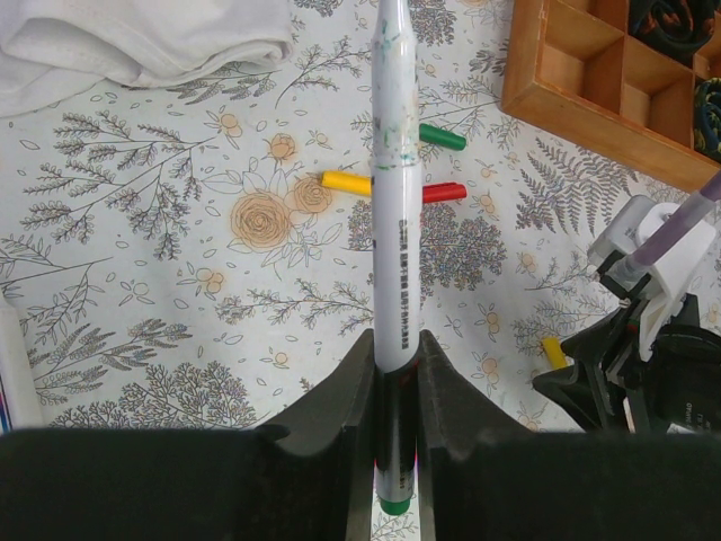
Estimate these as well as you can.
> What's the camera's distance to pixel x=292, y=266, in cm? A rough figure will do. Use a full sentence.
The range from the camera to pixel x=292, y=266 is 33cm.
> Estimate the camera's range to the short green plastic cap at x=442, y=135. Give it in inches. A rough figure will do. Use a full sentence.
Relative to the camera, the short green plastic cap at x=442, y=135 sits at a depth of 15in.
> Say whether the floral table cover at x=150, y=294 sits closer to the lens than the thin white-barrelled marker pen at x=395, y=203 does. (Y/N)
N
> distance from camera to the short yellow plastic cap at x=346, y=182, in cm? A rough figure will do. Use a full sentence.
The camera is separated from the short yellow plastic cap at x=346, y=182 by 35cm.
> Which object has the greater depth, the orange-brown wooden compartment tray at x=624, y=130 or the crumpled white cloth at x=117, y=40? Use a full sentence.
Ranking the orange-brown wooden compartment tray at x=624, y=130 and the crumpled white cloth at x=117, y=40 by depth, the farther comes out as the orange-brown wooden compartment tray.
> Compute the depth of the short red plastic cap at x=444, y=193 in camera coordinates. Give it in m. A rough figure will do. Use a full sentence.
Seen from the camera, the short red plastic cap at x=444, y=193 lies at a depth of 0.37m.
